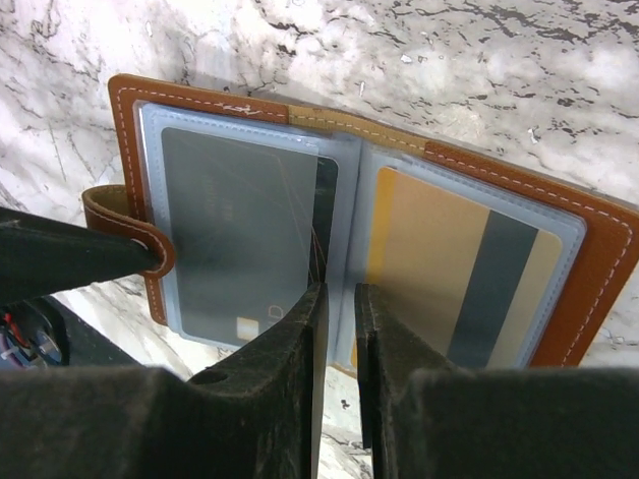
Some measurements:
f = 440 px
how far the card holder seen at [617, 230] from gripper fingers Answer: 3.3 in
